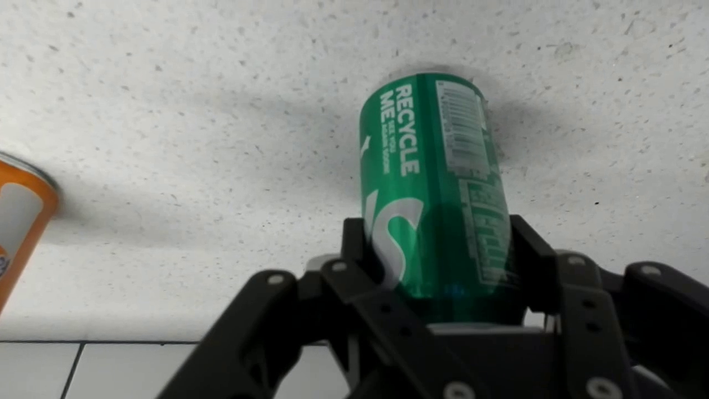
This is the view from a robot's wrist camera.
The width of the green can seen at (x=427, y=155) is 0.053m.
